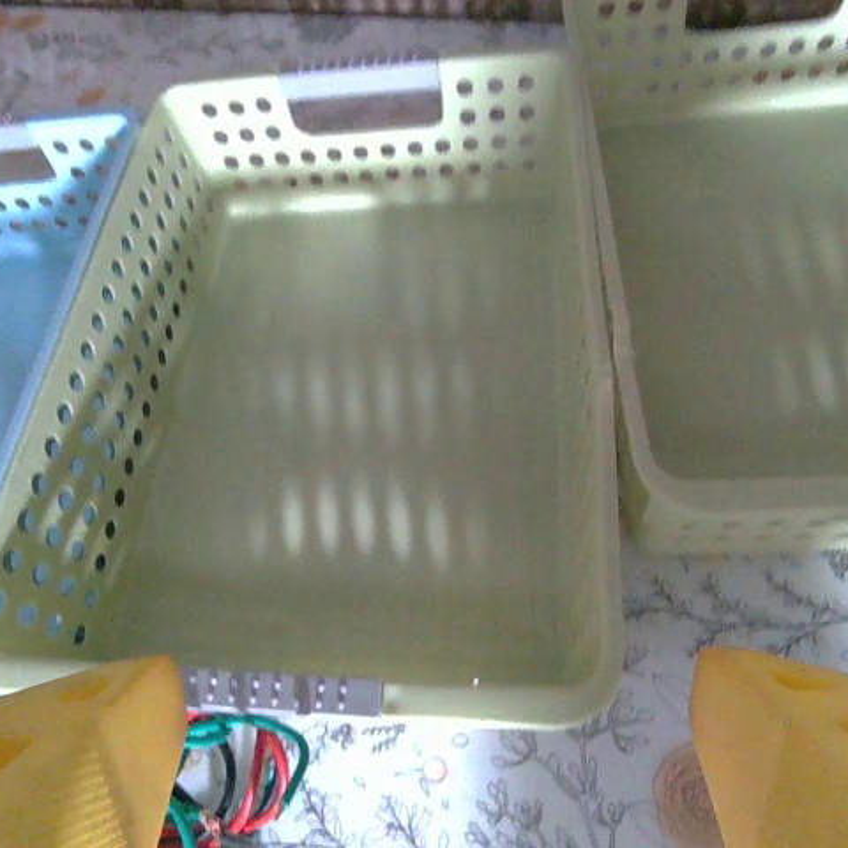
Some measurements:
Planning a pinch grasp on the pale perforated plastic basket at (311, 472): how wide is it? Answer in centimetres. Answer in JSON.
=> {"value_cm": 20.5}
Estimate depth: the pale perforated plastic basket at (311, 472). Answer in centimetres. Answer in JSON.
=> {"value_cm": 31.5}
